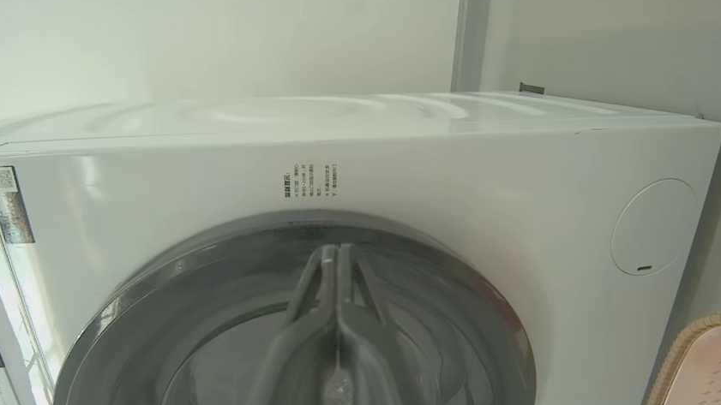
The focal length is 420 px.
From where this photo was taken, how far away is the spot at <570, 36>? In centimetres, please. Reply in plain English. Around 75.7 cm.
From where this photo was taken, how far away is the spot at <500, 402>? In centimetres, please. Reply in plain English. Around 45.9 cm.
From where this photo was taken, how far away is the spot at <79, 257>? In centimetres, please. Reply in plain English. Around 37.2 cm.
From where this photo was taken, how far away is the spot at <560, 282>? In centimetres, please. Reply in plain English. Around 47.4 cm.
From where this photo was taken, how far away is the spot at <693, 49>? In centimetres, please. Reply in plain English. Around 51.8 cm.
